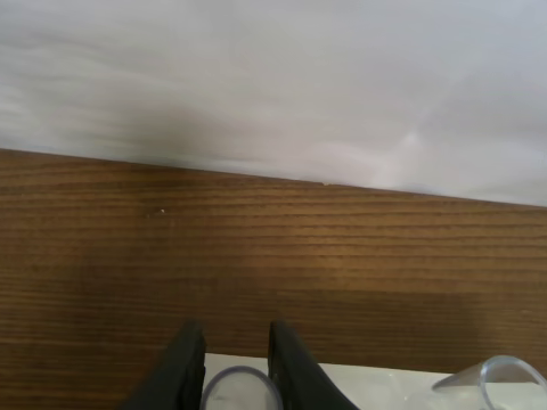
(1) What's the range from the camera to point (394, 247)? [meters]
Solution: Approximately 0.261 m.
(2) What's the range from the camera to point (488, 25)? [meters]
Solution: Approximately 0.180 m.
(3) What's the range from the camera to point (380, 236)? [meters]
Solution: Approximately 0.263 m.
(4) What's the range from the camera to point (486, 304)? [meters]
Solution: Approximately 0.253 m.
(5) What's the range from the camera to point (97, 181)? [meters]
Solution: Approximately 0.238 m.
